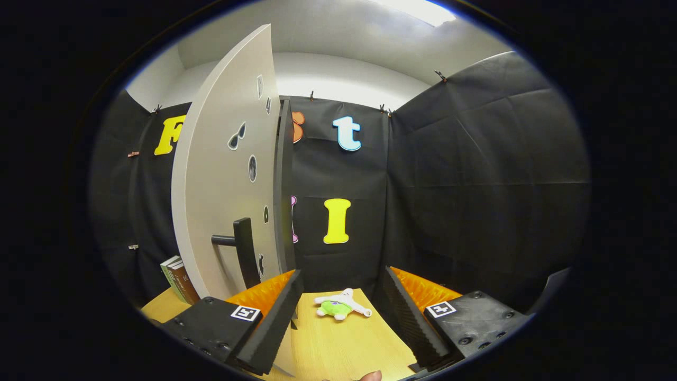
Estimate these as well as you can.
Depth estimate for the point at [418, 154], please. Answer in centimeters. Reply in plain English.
I'd estimate 83 centimeters.
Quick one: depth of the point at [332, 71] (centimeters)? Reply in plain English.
Maybe 110 centimeters.
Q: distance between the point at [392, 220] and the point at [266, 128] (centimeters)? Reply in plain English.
The distance is about 95 centimeters.
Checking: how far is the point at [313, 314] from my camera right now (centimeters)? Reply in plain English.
57 centimeters or so.
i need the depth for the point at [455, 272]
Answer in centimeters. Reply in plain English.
I'd say 54 centimeters.
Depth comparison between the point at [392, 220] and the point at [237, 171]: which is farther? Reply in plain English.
The point at [392, 220].
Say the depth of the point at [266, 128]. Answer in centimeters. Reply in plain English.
Its depth is about 29 centimeters.
